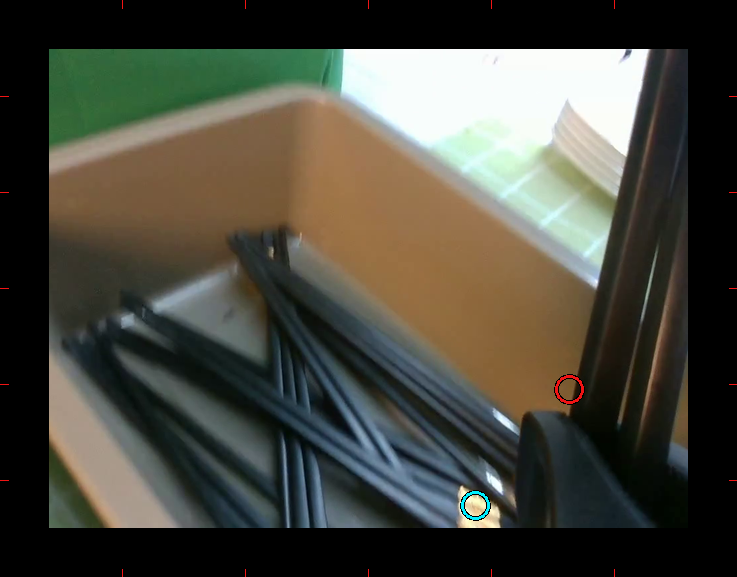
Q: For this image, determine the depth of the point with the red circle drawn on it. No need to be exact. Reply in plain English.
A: The point with the red circle drawn on it appears at a camera distance of 305 mm.
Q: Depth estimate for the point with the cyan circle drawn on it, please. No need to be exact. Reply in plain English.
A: The point with the cyan circle drawn on it lies at roughly 271 mm from the camera.
